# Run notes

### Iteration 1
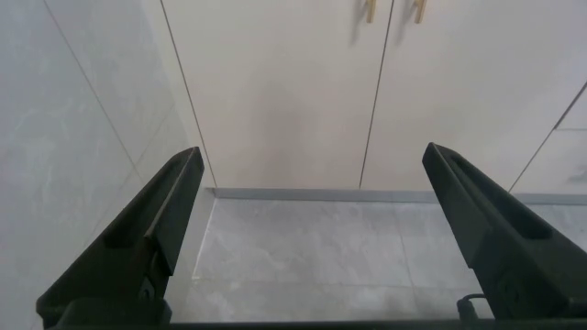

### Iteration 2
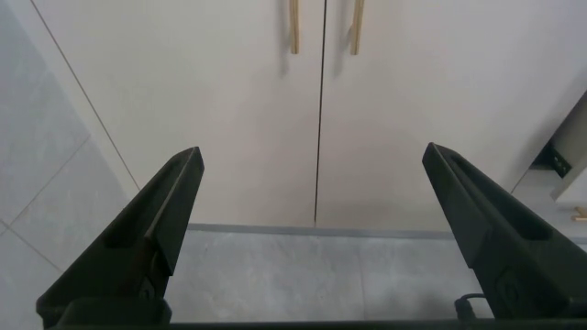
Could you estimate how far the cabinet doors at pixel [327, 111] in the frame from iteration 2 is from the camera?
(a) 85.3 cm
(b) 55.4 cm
b
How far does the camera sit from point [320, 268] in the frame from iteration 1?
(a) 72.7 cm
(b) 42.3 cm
a
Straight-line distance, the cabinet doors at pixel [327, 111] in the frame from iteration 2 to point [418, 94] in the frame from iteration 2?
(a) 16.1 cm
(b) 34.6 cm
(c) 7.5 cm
a
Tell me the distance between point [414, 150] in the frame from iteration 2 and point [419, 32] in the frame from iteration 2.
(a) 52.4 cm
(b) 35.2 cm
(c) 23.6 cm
c
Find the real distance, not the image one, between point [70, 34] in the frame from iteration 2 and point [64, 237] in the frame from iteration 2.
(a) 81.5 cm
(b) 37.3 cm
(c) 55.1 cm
b
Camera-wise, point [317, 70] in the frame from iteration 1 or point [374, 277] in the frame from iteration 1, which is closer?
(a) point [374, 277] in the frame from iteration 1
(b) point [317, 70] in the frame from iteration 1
b
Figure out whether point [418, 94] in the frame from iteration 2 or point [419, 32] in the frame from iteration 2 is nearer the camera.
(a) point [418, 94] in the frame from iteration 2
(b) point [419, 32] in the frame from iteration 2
b
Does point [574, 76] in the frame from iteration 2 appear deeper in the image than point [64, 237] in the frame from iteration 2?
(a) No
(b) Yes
a
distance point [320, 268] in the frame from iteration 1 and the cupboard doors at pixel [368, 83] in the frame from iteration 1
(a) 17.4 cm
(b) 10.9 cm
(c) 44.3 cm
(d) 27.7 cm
c
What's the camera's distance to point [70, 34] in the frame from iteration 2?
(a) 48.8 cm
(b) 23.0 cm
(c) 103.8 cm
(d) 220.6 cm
a
